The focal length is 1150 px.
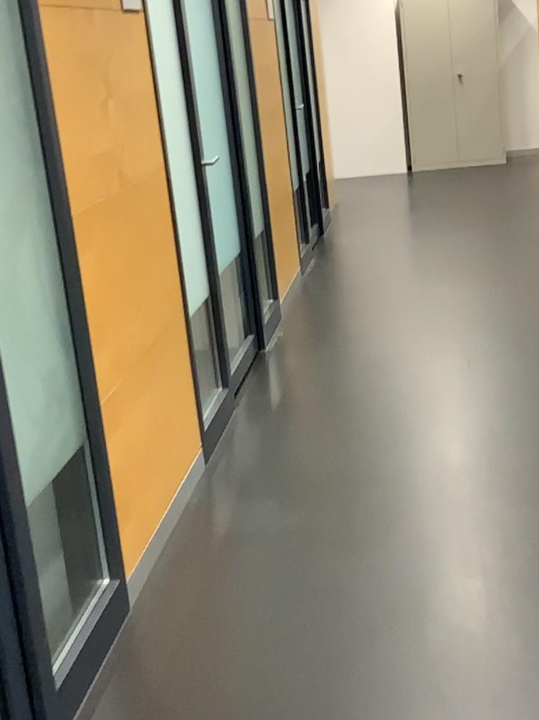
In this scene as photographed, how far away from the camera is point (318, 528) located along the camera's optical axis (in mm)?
3497

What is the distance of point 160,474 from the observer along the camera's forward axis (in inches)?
136

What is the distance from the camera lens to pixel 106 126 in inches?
129

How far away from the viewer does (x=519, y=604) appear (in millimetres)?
2898

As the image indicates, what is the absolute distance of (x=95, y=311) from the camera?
123 inches

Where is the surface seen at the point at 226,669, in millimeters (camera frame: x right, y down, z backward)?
(-101, 732, -2771)

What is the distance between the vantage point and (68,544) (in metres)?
2.87

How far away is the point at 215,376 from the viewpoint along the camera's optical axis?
464 centimetres

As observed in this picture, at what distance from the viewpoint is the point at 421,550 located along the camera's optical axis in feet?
10.7

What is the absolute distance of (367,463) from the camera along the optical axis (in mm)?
3975

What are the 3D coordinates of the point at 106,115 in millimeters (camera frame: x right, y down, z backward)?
(-460, -693, -3281)
